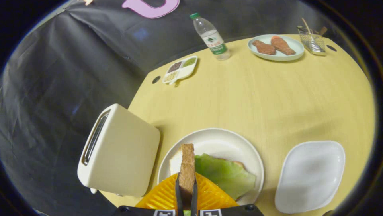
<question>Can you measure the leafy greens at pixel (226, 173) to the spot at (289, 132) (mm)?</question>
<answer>I get 147 millimeters.</answer>
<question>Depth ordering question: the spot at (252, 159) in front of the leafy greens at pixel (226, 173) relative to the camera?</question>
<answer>no</answer>
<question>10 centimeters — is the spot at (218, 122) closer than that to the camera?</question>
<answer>no</answer>
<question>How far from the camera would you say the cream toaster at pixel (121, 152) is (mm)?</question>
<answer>Somewhere near 221 millimeters.</answer>
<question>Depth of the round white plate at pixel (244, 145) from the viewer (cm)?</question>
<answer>Somewhere near 21.4 centimeters.</answer>
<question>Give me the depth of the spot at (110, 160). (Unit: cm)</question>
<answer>The camera is 19.4 centimeters from the spot at (110, 160).</answer>
